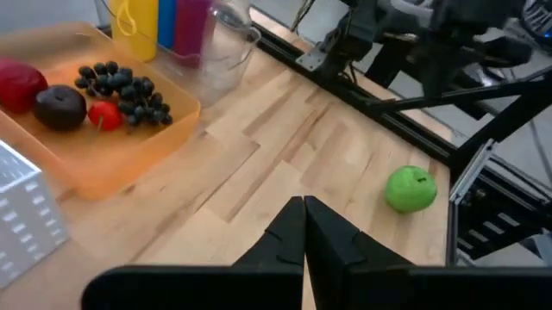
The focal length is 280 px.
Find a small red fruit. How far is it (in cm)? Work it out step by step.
Pixel: (105, 115)
Edges: (106, 102), (106, 130)
Span in the image = 130 − 102 = 28 px
True span ≈ 3.9 cm
Distance from the camera = focal length × true span ÷ span in the image = 280 × 3.9 ÷ 28 = 39.0 cm
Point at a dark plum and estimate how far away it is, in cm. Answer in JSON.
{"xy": [59, 107], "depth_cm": 34.2}
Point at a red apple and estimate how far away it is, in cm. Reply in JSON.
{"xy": [17, 84], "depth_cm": 33.9}
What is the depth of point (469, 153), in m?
0.61
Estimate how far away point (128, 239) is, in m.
0.32
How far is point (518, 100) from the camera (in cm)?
51.7
